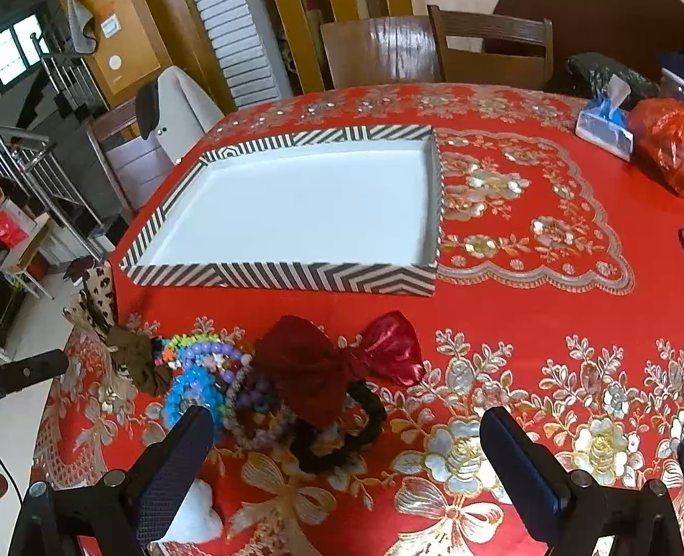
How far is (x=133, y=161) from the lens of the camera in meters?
0.862

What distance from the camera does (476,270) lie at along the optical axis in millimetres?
246

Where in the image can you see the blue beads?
[194, 392]

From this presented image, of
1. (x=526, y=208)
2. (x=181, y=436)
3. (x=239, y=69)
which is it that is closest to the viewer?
(x=181, y=436)

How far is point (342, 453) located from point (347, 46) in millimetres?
1091

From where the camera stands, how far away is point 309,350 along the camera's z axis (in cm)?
19.4

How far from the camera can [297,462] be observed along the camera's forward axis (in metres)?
0.177

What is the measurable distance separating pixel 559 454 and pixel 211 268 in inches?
11.77

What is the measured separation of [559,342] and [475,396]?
3.14 inches

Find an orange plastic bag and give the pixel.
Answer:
[680,142]

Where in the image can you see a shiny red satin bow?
(390, 344)

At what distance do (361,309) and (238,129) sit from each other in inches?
19.91

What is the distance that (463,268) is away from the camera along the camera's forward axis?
0.249 m

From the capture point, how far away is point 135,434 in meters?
0.206

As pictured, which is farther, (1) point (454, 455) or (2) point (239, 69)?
(2) point (239, 69)

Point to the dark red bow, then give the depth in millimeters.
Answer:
(307, 365), 187 millimeters

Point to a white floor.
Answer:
(18,383)

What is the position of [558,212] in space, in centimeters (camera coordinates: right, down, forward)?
(22.4, -7.6, 27.3)

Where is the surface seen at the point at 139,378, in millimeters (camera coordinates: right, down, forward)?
(-163, 76, 209)

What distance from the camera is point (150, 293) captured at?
0.309 metres

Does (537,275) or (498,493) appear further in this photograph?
(537,275)

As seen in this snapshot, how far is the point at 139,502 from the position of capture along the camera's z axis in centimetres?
5.1
